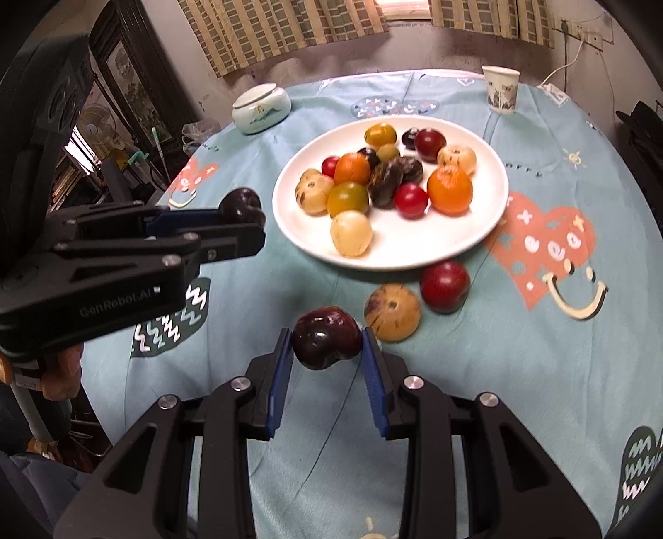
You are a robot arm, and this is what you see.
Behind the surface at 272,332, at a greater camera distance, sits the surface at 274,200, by 4.3 cm.
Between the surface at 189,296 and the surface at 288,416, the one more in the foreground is the surface at 288,416.
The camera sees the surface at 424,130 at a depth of 25.2 cm.
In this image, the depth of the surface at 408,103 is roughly 38.2 cm.
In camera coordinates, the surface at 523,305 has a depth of 16.3 cm.
